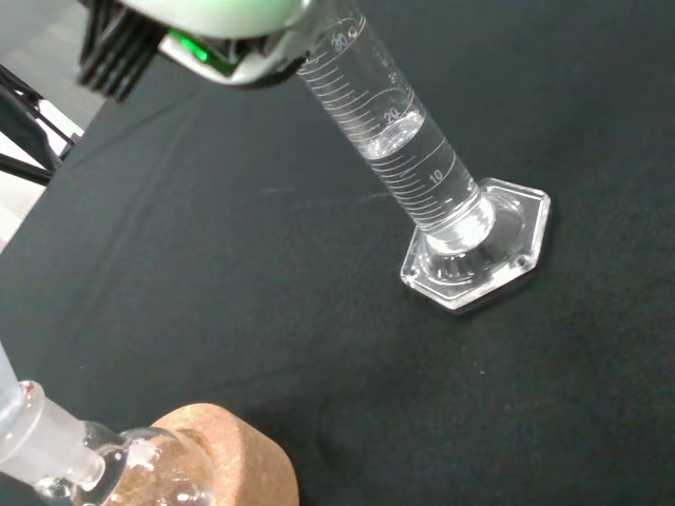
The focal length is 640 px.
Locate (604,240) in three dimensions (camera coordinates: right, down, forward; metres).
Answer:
(0.087, -0.004, 0.213)

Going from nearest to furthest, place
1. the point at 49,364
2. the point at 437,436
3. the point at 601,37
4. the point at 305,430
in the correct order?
the point at 437,436 < the point at 305,430 < the point at 601,37 < the point at 49,364

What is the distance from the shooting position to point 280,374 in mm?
267

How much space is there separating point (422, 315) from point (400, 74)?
87 mm

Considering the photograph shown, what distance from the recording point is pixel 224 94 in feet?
1.770

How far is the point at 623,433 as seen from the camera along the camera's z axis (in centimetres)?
17.0

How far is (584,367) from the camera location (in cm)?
18.8

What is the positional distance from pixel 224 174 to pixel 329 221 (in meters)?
0.142

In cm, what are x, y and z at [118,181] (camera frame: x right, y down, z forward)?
(-19.1, -6.2, 55.8)

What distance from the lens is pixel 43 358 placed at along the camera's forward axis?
41.7 centimetres

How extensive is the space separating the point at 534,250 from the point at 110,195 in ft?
1.376

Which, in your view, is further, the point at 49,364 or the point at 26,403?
the point at 49,364

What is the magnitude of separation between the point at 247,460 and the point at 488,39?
249mm

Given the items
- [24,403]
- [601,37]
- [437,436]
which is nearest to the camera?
[24,403]

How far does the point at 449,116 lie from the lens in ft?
1.035

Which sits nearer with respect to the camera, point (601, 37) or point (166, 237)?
point (601, 37)

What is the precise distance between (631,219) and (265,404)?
0.500ft

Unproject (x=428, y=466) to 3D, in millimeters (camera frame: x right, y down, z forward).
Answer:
(27, 65, 197)

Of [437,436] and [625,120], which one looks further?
[625,120]

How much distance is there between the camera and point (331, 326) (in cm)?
26.7

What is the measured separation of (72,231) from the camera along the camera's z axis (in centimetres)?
54.7

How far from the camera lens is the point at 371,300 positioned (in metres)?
0.262

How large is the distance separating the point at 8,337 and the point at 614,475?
0.441 meters
